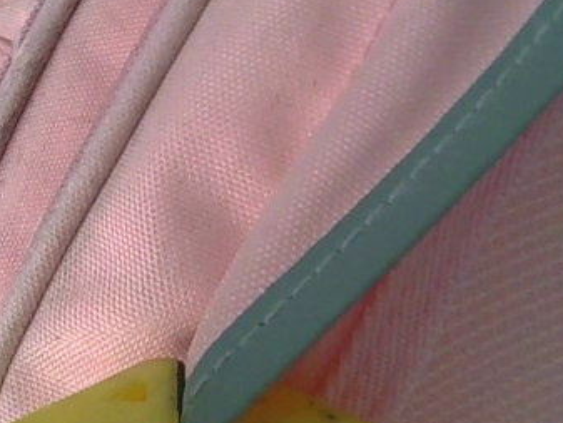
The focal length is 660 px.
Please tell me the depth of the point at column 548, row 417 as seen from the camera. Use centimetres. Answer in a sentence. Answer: From the viewpoint of this photo, the point at column 548, row 417 is 10.9 centimeters away.
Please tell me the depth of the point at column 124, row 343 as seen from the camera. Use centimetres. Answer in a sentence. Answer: From the viewpoint of this photo, the point at column 124, row 343 is 10.1 centimeters away.
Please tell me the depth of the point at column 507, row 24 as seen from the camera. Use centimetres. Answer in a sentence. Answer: From the viewpoint of this photo, the point at column 507, row 24 is 9.2 centimeters away.
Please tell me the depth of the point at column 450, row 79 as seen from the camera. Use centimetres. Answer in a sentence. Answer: From the viewpoint of this photo, the point at column 450, row 79 is 9.0 centimeters away.
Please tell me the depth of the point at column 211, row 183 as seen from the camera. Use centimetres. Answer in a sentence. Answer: From the viewpoint of this photo, the point at column 211, row 183 is 10.2 centimeters away.
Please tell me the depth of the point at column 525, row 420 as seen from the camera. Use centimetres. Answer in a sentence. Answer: From the viewpoint of this photo, the point at column 525, row 420 is 10.9 centimeters away.
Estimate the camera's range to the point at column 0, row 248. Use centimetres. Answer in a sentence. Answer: The depth of the point at column 0, row 248 is 11.9 centimeters.
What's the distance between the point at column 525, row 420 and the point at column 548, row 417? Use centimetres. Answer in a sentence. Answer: A string stretched from the point at column 525, row 420 to the point at column 548, row 417 would measure 0.4 centimeters.
